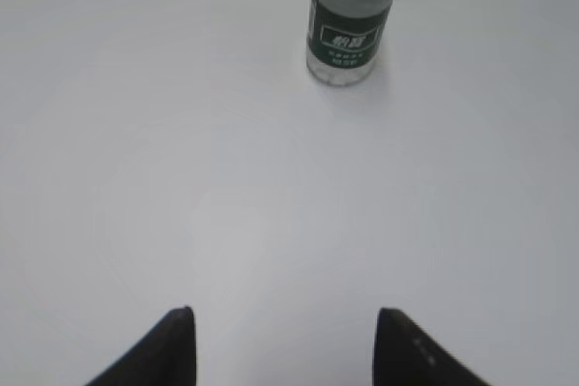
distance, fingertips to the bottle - 28 cm
